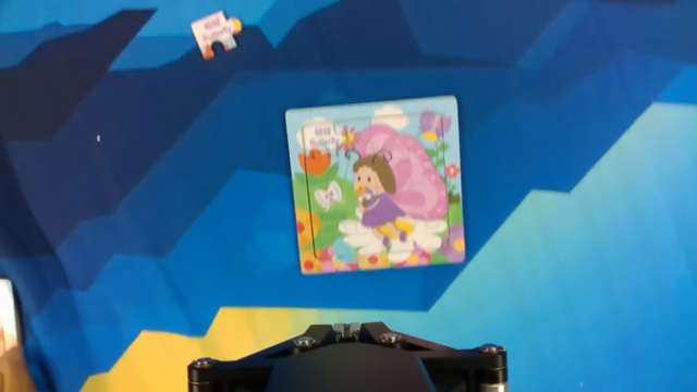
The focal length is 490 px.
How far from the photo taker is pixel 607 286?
44.5 centimetres

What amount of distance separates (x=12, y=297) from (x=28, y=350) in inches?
2.10

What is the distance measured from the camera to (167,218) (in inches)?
17.34

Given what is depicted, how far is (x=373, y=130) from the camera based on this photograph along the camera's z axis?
1.390ft

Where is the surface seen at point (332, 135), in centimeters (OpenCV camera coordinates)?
(-1.7, -5.8, 42.6)

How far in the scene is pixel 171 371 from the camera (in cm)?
46.3

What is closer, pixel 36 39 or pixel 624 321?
pixel 36 39

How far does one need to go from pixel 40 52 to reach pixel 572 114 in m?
0.46

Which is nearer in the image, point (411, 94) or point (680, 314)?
point (411, 94)

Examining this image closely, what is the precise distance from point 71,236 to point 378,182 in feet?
0.92

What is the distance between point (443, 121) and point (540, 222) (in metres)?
0.12

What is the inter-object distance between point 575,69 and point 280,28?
0.25m

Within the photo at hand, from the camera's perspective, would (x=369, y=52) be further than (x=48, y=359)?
No

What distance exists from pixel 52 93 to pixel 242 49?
0.17 meters

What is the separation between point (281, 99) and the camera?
42.4cm

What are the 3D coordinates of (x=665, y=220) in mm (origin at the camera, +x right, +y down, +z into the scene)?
(276, 15, 435)

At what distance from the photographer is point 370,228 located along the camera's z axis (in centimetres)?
43.7

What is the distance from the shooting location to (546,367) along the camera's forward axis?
0.46 metres

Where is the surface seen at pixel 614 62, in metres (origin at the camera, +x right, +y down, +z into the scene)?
(0.220, -0.118, 0.415)

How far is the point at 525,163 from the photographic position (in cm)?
42.9

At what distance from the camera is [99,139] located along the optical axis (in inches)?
16.95
